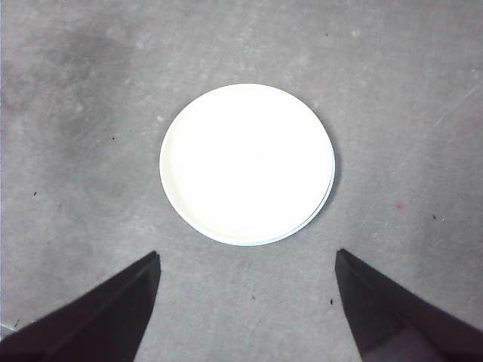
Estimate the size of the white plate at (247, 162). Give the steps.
Actual size ≈ 20.4 cm
Edges: (188, 223), (306, 105)
Size in the image = √((306 − 188)² + (223 − 105)²) = 167 px
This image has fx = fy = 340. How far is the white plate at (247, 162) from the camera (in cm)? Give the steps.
Distance = focal length × actual size ÷ size in the image = 340 × 20.4 ÷ 167 = 41.5 cm
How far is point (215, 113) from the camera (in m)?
0.449
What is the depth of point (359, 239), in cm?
37.7
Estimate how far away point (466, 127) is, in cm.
41.6
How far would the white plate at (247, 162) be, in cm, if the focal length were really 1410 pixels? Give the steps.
Distance = focal length × actual size ÷ size in the image = 1410 × 20.4 ÷ 167 = 172.2 cm
